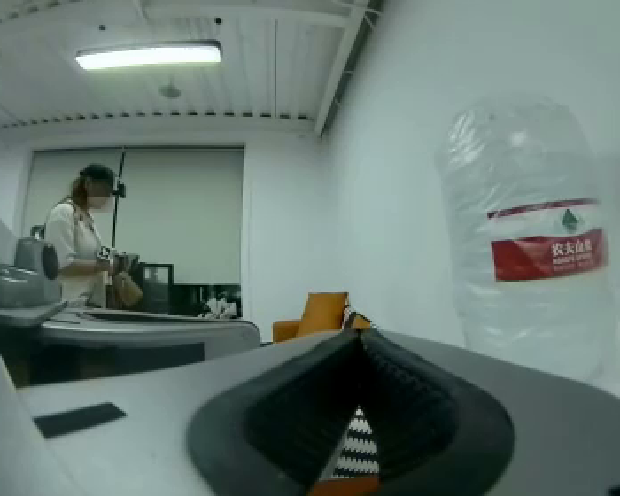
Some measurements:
As for the spot at (438,31) and the bottle at (528,248), the farther away is the spot at (438,31).
In this image, the depth of the spot at (401,247) is roughly 1.31 meters.
The spot at (147,208) is at a depth of 3.29 meters.
From where the picture was taken, the spot at (131,172) is about 3.29 meters away.
